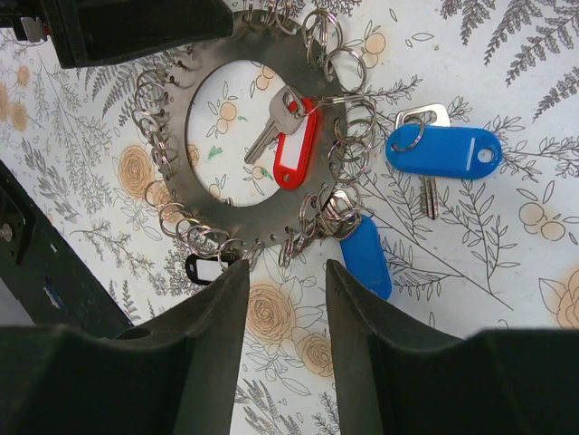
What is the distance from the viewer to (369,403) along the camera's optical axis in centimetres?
7.2

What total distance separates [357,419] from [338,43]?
16.7cm

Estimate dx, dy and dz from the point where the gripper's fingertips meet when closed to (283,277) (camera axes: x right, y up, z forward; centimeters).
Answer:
(-0.2, -1.5, 6.7)

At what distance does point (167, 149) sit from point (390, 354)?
8.85 inches

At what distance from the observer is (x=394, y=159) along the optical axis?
16.8cm

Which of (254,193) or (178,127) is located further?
(178,127)

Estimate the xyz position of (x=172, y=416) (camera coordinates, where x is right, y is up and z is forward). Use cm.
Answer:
(-2.1, -3.5, 6.4)

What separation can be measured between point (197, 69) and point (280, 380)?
20.6 cm

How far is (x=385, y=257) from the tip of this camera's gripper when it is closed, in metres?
0.061

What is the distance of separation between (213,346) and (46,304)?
1.224 ft

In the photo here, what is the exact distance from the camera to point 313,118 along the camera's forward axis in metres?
0.185

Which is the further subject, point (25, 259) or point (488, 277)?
point (25, 259)

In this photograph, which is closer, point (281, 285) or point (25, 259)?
point (281, 285)

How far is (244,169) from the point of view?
0.721 ft

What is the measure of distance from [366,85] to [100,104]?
21.6cm

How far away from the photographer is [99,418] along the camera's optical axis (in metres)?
0.042

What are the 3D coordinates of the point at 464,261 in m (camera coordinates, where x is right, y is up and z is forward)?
(0.082, -0.019, 0.165)

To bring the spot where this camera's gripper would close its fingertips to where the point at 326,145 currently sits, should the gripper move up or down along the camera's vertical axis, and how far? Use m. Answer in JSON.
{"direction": "up", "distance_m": 0.059}

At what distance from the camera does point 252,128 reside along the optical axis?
0.697ft

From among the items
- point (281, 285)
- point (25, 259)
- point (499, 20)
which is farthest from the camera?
point (25, 259)

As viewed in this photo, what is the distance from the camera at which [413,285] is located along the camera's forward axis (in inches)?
7.02

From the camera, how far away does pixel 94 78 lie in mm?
278

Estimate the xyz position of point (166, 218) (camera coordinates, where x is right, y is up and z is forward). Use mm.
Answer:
(-90, 2, 259)

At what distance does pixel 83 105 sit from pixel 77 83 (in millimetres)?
19

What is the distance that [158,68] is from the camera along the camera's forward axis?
0.243 meters

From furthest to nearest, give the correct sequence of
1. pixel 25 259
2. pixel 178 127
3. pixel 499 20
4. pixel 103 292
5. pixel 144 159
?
pixel 25 259, pixel 103 292, pixel 144 159, pixel 178 127, pixel 499 20

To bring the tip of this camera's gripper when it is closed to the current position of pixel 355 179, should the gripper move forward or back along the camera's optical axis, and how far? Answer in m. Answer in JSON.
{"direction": "forward", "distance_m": 0.036}
